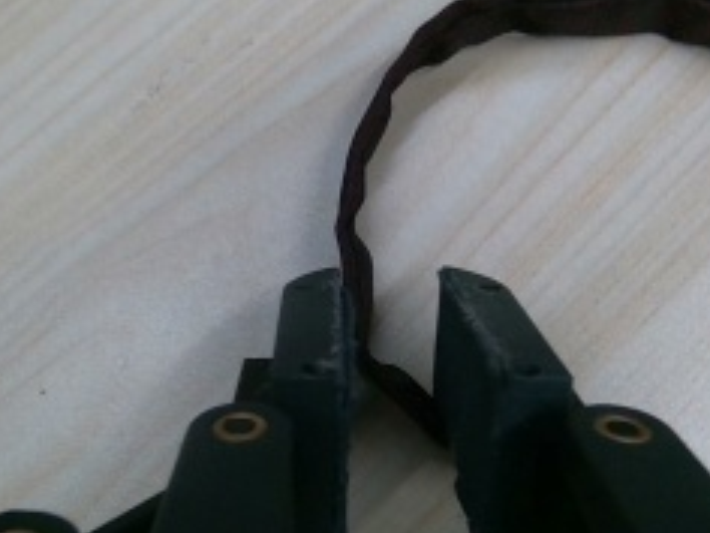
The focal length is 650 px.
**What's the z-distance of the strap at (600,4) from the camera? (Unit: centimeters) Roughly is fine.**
The camera is 12 centimeters from the strap at (600,4).

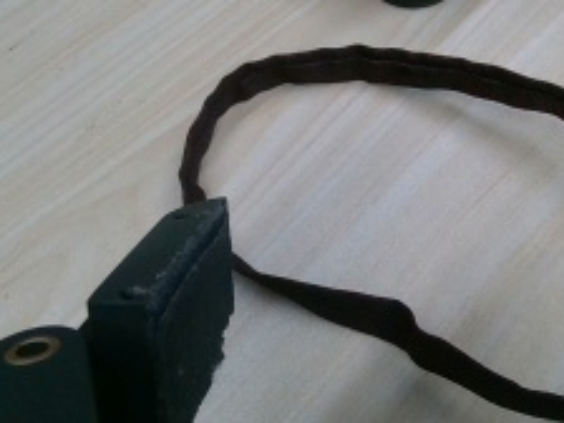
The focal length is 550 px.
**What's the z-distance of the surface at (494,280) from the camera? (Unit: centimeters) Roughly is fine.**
The camera is 15 centimeters from the surface at (494,280).

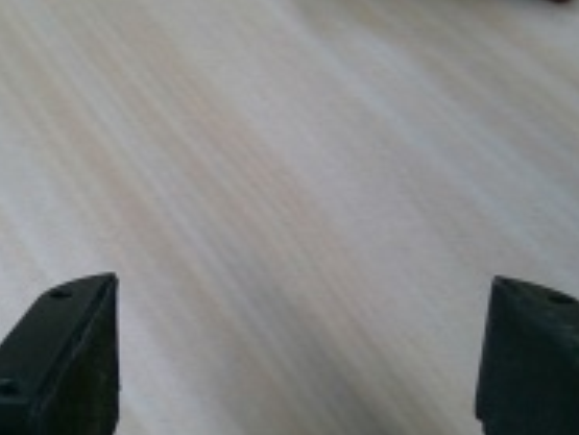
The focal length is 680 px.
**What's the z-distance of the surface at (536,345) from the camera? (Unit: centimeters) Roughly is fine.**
The camera is 9 centimeters from the surface at (536,345).

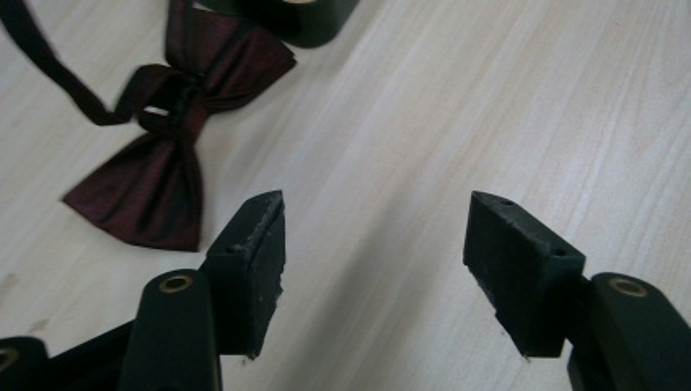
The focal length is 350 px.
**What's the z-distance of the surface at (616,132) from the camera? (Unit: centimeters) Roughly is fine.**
The camera is 16 centimeters from the surface at (616,132).

